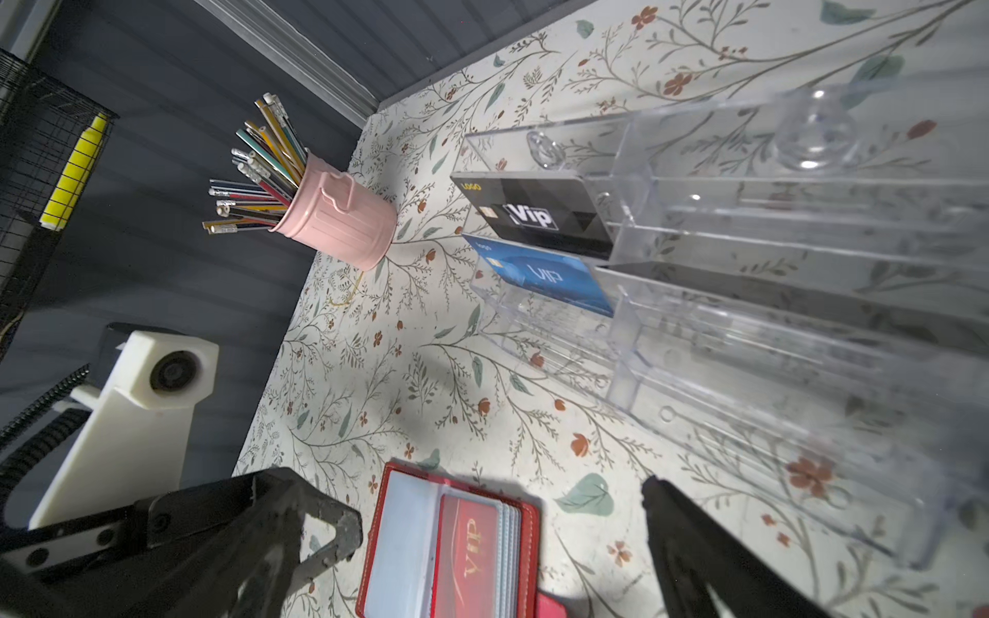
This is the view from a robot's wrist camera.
The remaining forward travel before the fingers are even with the blue card located at <551, 273> is 9.9 cm.
The three-part move needed to put the fingertips on the red VIP card located at <469, 520> is 0.8 cm to the left, 12.4 cm down and 7.6 cm forward.
Measured at the fingertips, my distance to the black VIP credit card located at <541, 211> is 11.6 cm.
Measured left/right from the fingertips, the blue card located at <551, 273> sits 3.4 cm to the right.
